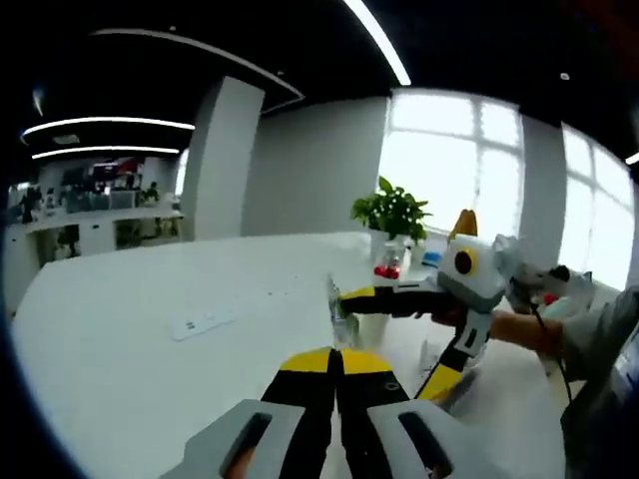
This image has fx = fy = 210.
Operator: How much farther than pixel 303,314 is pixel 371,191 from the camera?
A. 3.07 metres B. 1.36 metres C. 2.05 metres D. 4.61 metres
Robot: C.
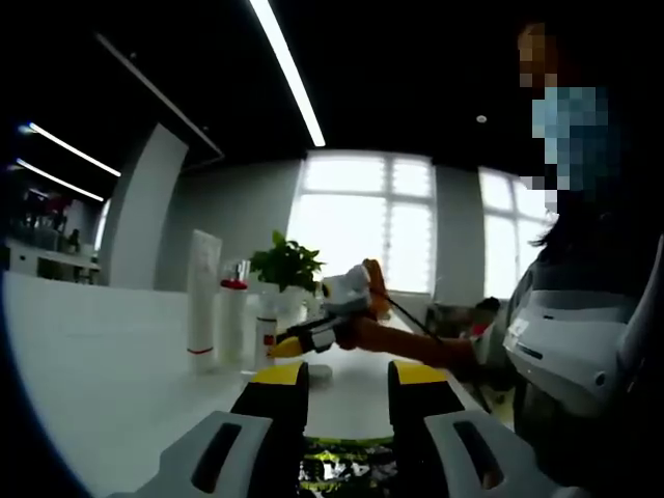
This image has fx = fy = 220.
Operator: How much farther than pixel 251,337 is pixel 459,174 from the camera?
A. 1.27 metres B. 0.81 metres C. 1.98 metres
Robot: C.
